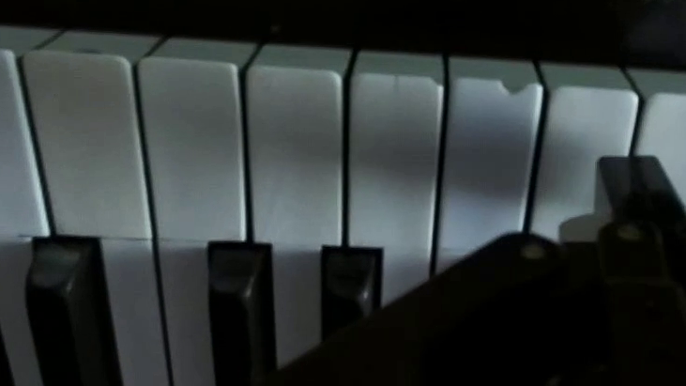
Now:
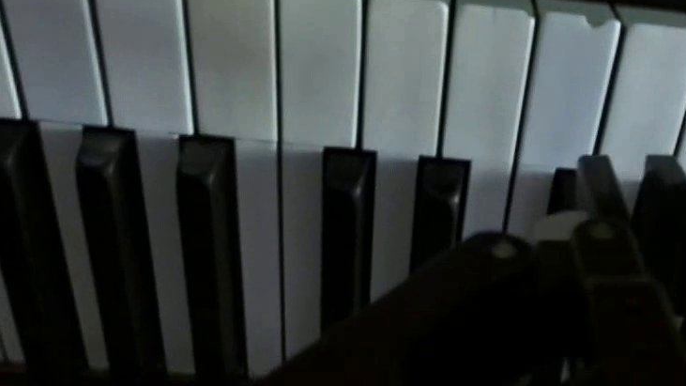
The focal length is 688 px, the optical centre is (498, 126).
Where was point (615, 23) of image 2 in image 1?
[536, 86]
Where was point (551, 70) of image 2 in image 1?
[467, 143]
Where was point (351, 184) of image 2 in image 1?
[241, 285]
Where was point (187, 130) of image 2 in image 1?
[41, 231]
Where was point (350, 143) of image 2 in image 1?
[239, 236]
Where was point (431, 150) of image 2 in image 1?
[335, 239]
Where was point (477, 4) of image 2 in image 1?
[375, 71]
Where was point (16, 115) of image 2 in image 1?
out of view
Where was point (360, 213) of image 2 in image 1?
[255, 316]
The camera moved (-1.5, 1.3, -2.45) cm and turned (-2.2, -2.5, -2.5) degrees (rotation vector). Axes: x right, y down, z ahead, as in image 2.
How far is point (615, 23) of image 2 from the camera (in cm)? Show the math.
Match in image 1: (536, 86)
Lens distortion: small
With the camera's turn undone = (536, 86) rotated by (2.2, 2.5, 2.5) degrees = (569, 62)
Disparity in x = 569 − 615 = -46 px
Pixels from centre = 569 − 498 = 71 px
Depth = (focal length × move right − pixels from centre × move ahead) / disparity = (688 × (-1.5) − 71 × (-2.45)) / (-46) = (-1032 − (-173.95)) / (-46) = -858.05 / (-46) = 18.7 cm
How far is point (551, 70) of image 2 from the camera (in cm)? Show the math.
Match in image 1: (467, 143)
Lens distortion: small
With the camera's turn undone = (467, 143) rotated by (2.2, 2.5, 2.5) degrees = (497, 116)
Disparity in x = 497 − 551 = -54 px
Pixels from centre = 497 − 498 = -1 px
Depth = (focal length × move right − pixels from centre × move ahead) / disparity = (688 × (-1.5) − (-1) × (-2.45)) / (-54) = (-1032 − 2.45) / (-54) = -1034.45 / (-54) = 19.2 cm
